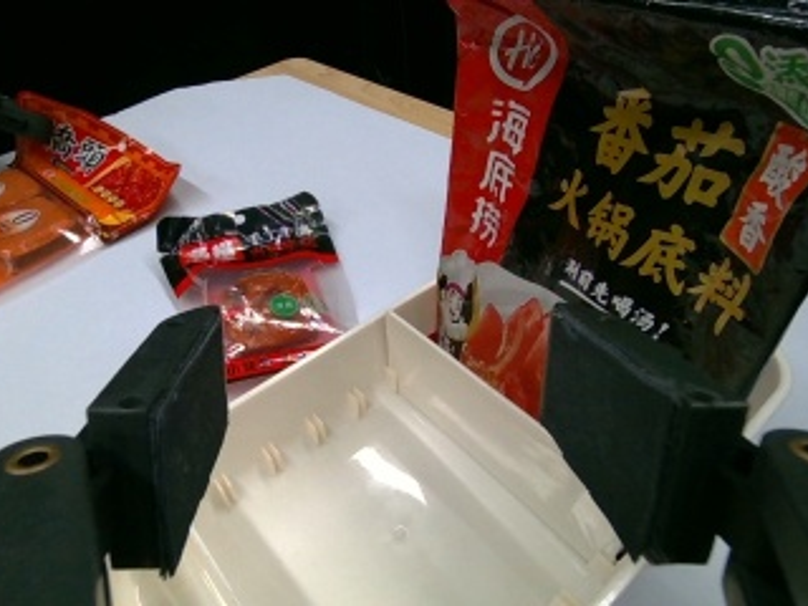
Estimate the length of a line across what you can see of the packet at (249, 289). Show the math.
True size ≈ 9.8 cm
Edges: (182, 301), (334, 275)
Size in the image = √((334 - 182)² + (301 - 275)²) = 154 px
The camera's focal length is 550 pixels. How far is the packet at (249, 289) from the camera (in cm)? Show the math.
Depth = focal length · true size / size in the image = 550 · 9.8 / 154 = 35.0 cm
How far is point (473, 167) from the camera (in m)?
0.227
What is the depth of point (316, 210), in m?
0.393
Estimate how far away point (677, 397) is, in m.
0.067
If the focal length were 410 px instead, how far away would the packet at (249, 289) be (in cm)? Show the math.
Depth = focal length · true size / size in the image = 410 · 9.8 / 154 = 26.1 cm
